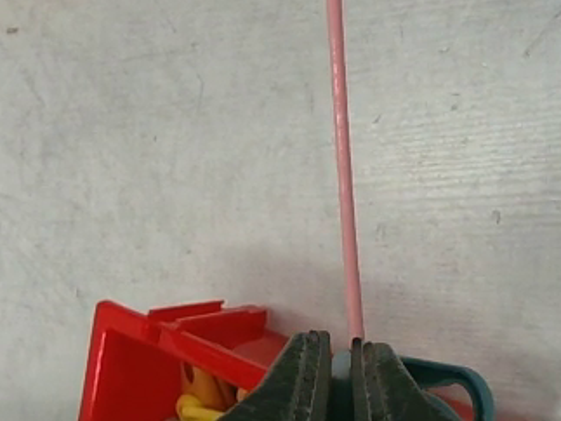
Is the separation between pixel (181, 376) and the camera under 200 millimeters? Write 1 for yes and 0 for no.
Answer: 0
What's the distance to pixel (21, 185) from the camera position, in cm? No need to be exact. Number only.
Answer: 44
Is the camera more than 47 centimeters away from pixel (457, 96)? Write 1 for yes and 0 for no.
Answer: 0
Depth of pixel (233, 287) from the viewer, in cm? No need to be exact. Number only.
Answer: 35
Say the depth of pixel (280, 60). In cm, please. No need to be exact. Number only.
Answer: 34
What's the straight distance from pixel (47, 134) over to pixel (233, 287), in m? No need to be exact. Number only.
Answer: 0.16
